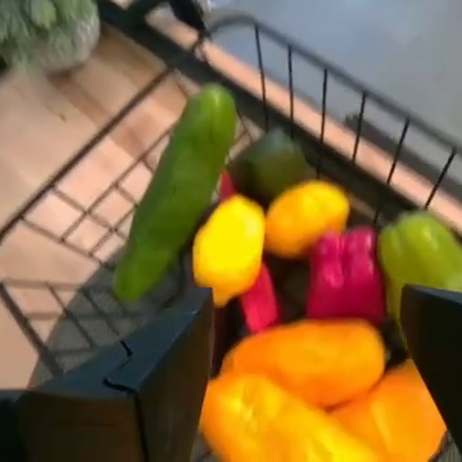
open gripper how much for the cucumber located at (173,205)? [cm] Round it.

4 cm

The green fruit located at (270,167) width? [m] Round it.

0.05 m

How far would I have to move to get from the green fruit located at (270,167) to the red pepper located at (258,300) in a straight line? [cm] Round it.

10 cm

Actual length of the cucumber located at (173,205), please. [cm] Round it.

16 cm

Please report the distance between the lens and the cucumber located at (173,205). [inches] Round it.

11 in

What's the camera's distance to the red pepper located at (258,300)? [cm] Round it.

30 cm

